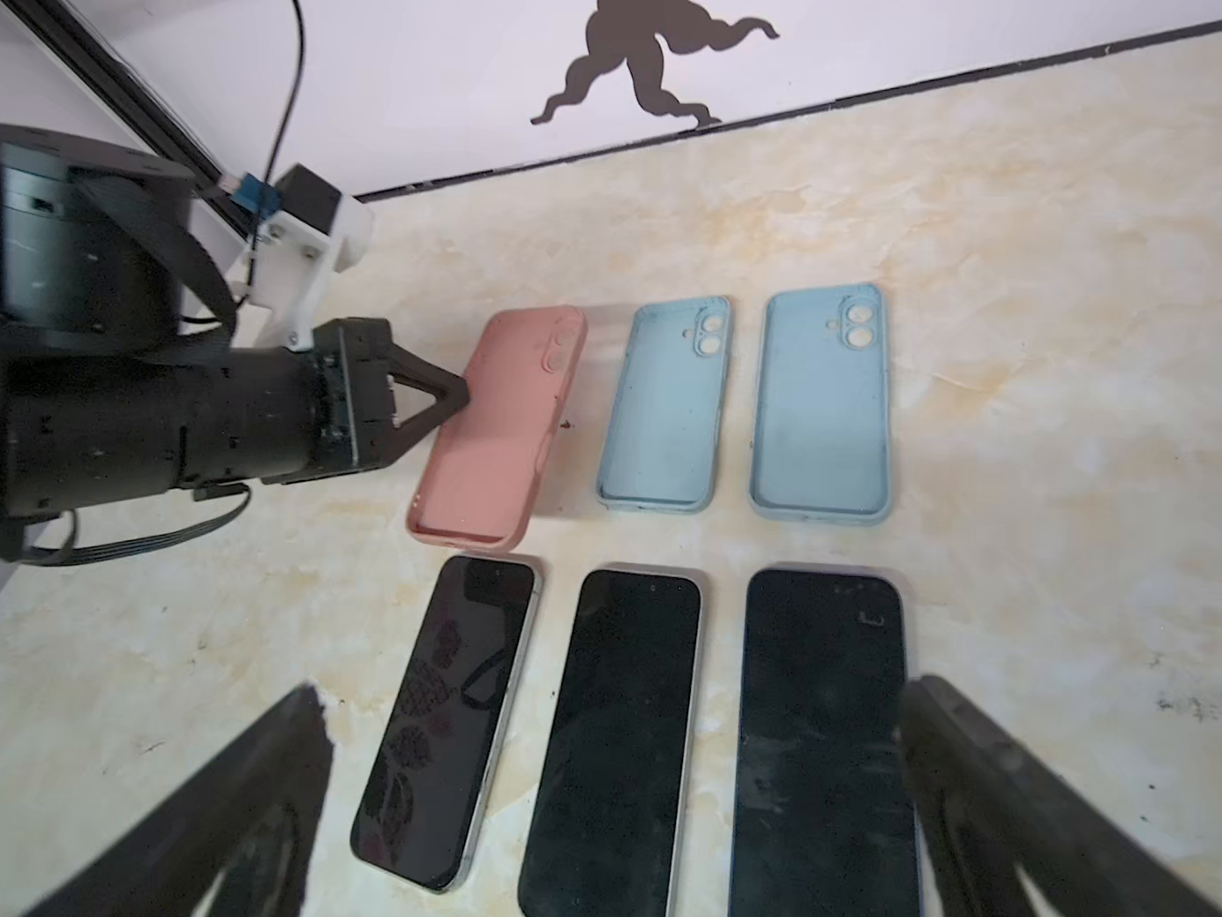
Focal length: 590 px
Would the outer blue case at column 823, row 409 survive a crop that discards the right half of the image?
No
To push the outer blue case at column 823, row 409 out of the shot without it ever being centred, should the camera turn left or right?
Left
